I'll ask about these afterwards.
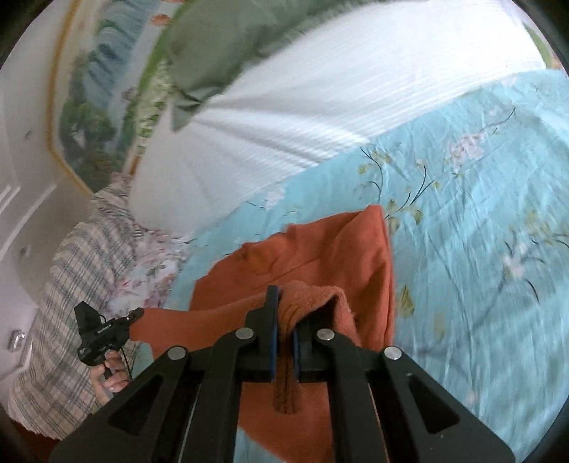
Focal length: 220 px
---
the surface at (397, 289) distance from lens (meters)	0.19
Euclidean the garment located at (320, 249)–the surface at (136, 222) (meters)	0.84
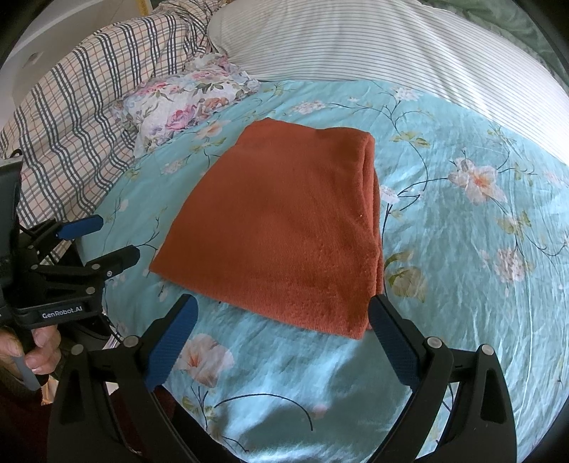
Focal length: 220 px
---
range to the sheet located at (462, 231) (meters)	0.18
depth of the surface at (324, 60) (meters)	0.43
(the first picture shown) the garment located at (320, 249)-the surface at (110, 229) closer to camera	garment located at (320, 249)
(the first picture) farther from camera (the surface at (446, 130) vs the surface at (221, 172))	surface at (221, 172)
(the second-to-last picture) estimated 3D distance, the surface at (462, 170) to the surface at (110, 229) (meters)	1.05
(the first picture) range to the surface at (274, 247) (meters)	0.39
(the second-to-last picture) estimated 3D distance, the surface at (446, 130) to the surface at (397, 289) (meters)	0.25
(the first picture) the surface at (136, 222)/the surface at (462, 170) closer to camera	surface at (462, 170)
